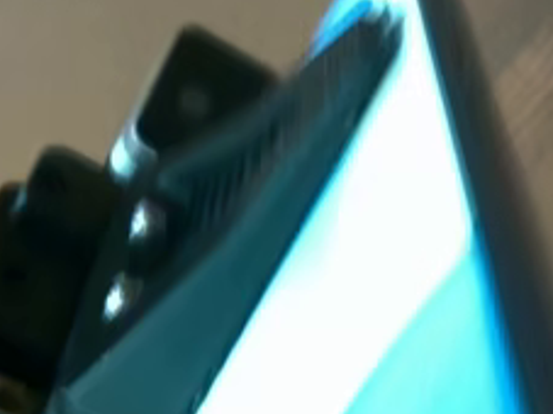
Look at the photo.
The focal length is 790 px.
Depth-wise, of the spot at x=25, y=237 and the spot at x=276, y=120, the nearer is the spot at x=276, y=120.
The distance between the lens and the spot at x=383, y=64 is 121mm.
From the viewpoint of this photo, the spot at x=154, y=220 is 147mm away.
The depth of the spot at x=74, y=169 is 173mm.
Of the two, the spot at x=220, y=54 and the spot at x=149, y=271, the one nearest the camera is the spot at x=149, y=271.
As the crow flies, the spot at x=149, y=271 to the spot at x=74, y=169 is 44mm.
